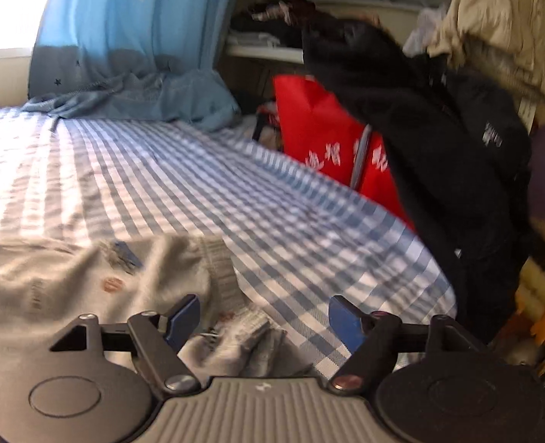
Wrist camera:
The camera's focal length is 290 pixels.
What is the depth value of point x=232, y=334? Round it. 18 cm
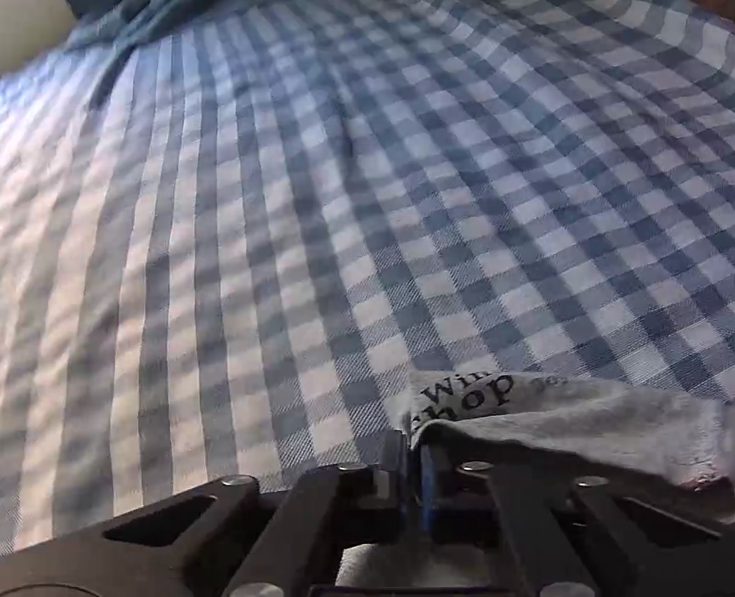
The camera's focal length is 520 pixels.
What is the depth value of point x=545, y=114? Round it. 30 cm
